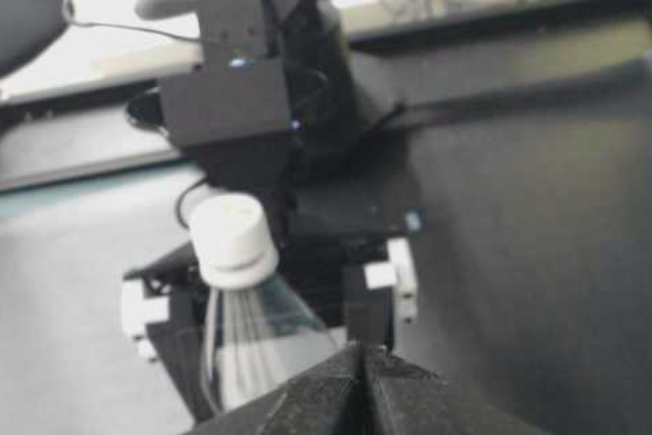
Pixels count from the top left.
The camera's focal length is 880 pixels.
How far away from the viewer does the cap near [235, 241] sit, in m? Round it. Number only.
0.35
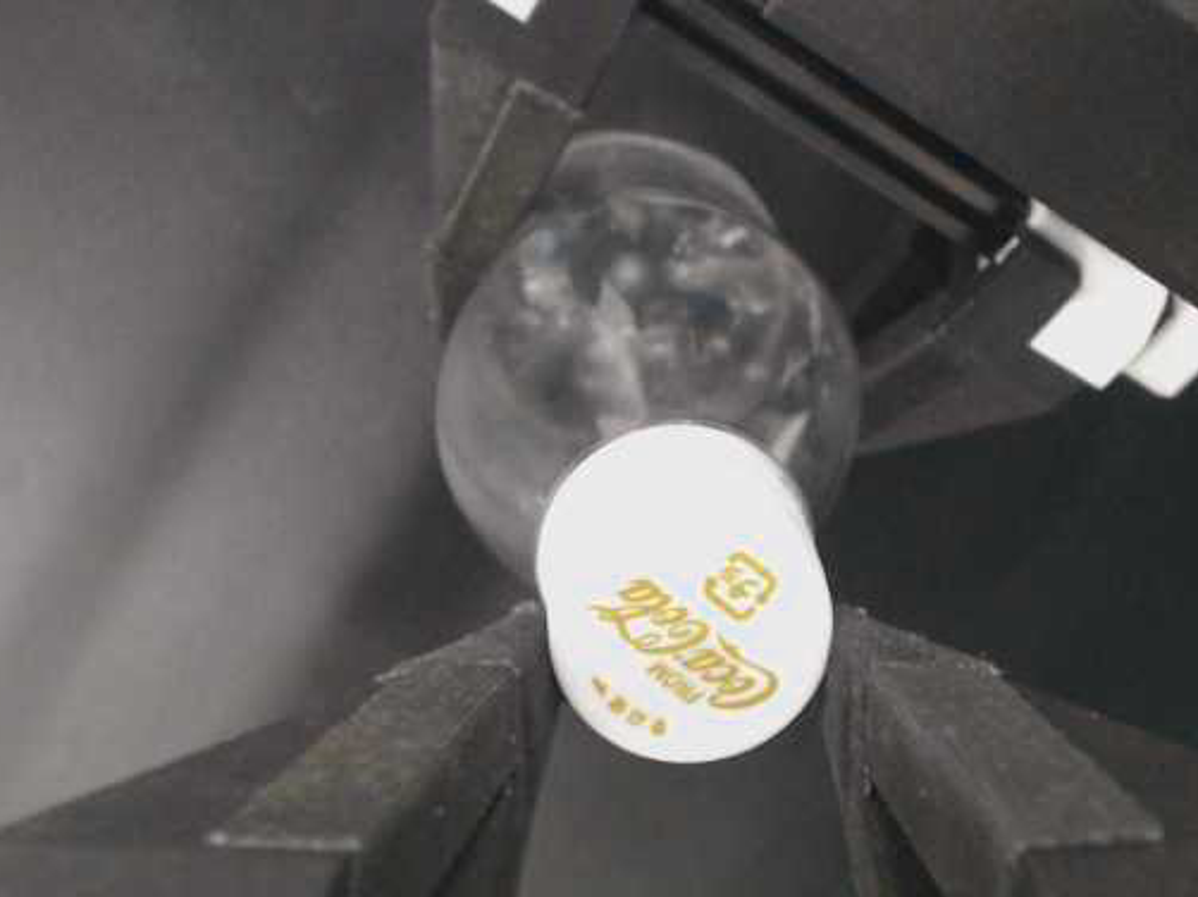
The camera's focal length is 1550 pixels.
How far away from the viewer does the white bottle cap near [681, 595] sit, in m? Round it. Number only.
0.15
